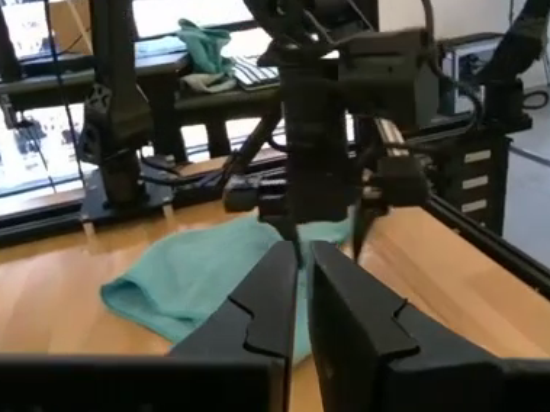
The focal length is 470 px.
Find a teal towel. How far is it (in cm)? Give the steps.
Location: (206, 39)
Edges: (197, 73), (210, 29)
Span in pixels = √((210 - 197)² + (73 - 29)²) = 46 px
Actual span ≈ 11.0 cm
Depth = focal length × actual span / span in pixels = 470 × 11.0 / 46 = 112.4 cm
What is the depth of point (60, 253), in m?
0.59
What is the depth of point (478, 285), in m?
0.42
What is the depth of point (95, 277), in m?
0.53
